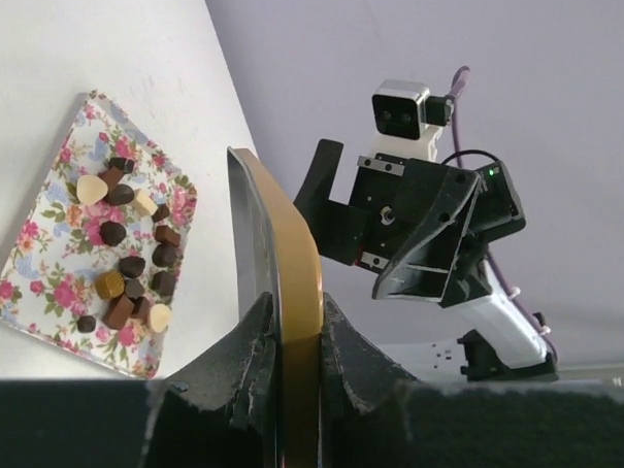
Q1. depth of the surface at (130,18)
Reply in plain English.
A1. The z-distance from the camera to the surface at (130,18) is 62 cm.

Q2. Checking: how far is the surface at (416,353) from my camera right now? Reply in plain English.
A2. The camera sees the surface at (416,353) at a depth of 68 cm.

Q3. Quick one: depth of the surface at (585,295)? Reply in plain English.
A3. The camera is separated from the surface at (585,295) by 89 cm.

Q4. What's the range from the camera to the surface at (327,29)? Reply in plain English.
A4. The estimated depth of the surface at (327,29) from the camera is 84 cm.

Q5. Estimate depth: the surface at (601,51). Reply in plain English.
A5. Relative to the camera, the surface at (601,51) sits at a depth of 74 cm.

